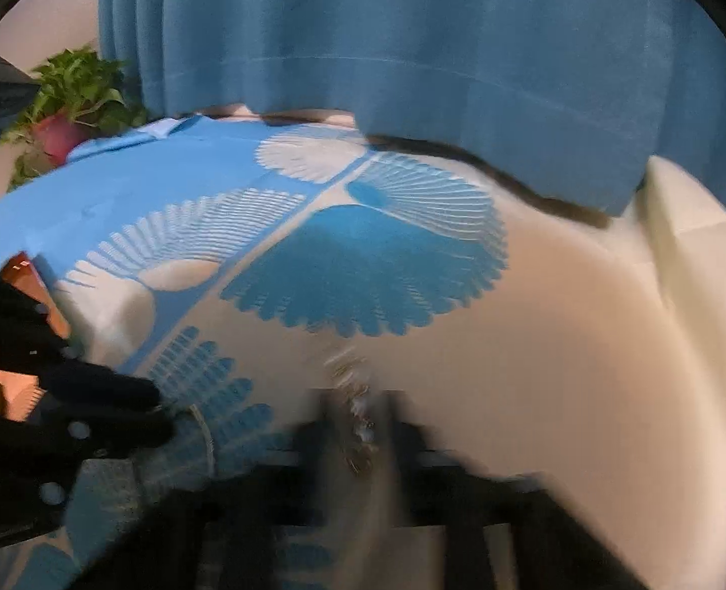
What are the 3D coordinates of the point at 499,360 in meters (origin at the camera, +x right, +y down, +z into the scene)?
(0.071, 0.033, 0.147)

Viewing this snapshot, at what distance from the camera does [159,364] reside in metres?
0.130

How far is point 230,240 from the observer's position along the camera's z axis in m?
0.203

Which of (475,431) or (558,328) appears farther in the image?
(558,328)

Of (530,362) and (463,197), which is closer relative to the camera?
(530,362)

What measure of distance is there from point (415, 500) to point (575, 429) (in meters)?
0.104

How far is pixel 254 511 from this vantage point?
0.197 ft

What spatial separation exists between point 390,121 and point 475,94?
98 millimetres

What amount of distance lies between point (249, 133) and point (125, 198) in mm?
209

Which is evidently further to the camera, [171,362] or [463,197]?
[463,197]

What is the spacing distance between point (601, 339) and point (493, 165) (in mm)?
207

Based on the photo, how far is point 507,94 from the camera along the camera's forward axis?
0.748 ft

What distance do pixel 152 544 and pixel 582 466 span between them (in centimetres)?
17.1

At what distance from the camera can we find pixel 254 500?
6.4 centimetres

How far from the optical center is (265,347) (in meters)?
0.144

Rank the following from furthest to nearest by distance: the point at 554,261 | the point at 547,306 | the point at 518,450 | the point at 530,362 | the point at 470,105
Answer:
1. the point at 470,105
2. the point at 554,261
3. the point at 547,306
4. the point at 530,362
5. the point at 518,450

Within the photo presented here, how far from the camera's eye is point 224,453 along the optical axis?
0.105 metres

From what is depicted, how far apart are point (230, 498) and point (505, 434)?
0.376 ft

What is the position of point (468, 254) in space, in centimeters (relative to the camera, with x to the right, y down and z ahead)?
(7.4, -2.9, 20.7)

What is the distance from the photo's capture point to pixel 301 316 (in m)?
0.159

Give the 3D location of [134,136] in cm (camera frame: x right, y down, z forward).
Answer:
(-43.1, -31.5, 41.4)

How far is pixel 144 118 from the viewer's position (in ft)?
1.480

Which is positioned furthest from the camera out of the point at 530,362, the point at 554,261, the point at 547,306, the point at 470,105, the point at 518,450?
the point at 470,105
